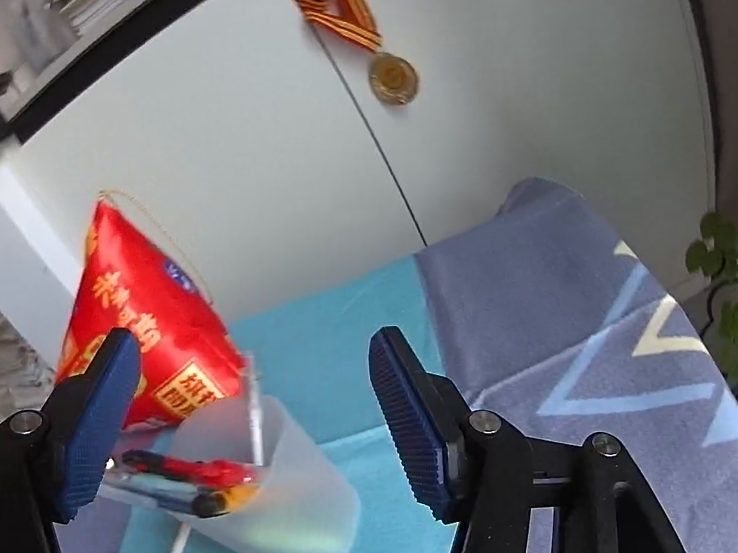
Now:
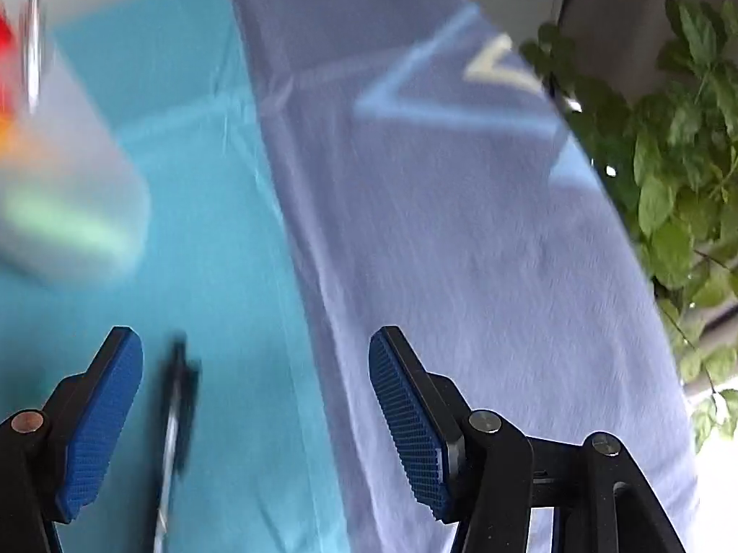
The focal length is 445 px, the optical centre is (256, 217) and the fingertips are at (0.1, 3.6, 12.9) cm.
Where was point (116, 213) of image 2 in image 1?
[331, 523]
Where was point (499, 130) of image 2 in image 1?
[662, 407]
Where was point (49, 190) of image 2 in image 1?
[276, 517]
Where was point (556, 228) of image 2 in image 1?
[705, 489]
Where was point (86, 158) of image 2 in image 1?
[310, 490]
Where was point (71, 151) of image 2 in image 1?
[299, 489]
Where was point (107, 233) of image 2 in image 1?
[321, 541]
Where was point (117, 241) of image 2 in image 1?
[328, 544]
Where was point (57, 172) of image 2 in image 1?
[283, 503]
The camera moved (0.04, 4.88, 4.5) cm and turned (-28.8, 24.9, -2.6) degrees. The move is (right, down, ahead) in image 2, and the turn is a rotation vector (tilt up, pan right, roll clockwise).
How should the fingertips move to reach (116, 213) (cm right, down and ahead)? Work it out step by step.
Match in image 1: (331, 523)
Lens distortion: too large to triangulate
Depth by eye ≈ 19.2 cm
Right of the camera ≈ -6.2 cm
Down from the camera ≈ -0.2 cm
Offset = (right, down, depth) − fingertips = (-6.2, -0.2, 19.2) − (0.1, 3.6, 12.9) = (-6.3, -3.8, 6.3) cm
Between the fingers? no
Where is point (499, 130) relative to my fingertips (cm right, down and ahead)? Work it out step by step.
Match in image 1: (662, 407)
Lens distortion: too large to triangulate
Depth by eye ≈ 19.1 cm
Right of the camera ≈ 11.9 cm
Down from the camera ≈ -4.3 cm
Offset = (right, down, depth) − fingertips = (11.9, -4.3, 19.1) − (0.1, 3.6, 12.9) = (11.8, -7.9, 6.2) cm
Between the fingers? no
